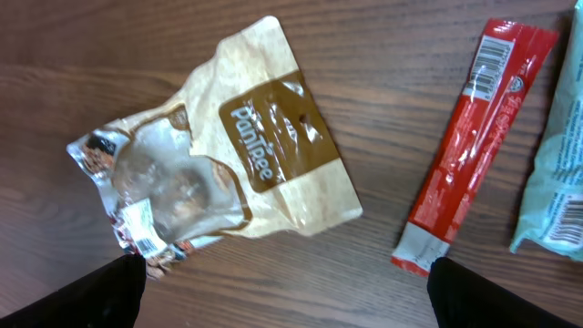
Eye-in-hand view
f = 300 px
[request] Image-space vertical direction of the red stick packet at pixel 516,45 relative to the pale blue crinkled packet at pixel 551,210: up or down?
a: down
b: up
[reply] b: up
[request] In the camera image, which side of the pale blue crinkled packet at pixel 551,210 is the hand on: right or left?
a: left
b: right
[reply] a: left
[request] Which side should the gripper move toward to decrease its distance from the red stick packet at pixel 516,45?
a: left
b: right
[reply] b: right
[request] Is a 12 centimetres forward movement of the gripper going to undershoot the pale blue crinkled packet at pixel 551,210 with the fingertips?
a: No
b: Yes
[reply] a: No
